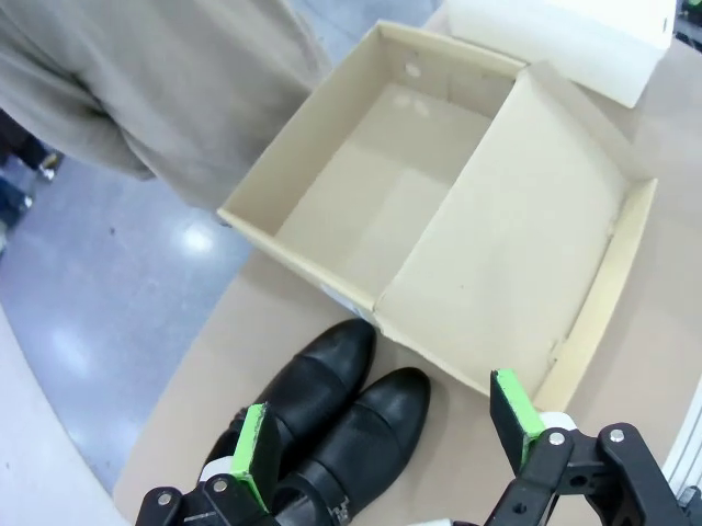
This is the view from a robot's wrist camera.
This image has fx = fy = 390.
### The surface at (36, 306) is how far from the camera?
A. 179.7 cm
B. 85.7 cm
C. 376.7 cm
A.

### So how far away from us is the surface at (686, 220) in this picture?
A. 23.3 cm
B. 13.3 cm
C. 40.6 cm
C.

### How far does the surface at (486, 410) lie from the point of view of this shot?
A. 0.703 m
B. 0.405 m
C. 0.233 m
B.

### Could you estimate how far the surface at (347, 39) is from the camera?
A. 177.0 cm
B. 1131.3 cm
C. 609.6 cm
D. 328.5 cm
A.

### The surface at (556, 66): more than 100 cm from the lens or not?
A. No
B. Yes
A.

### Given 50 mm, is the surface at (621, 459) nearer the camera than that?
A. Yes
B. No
B.

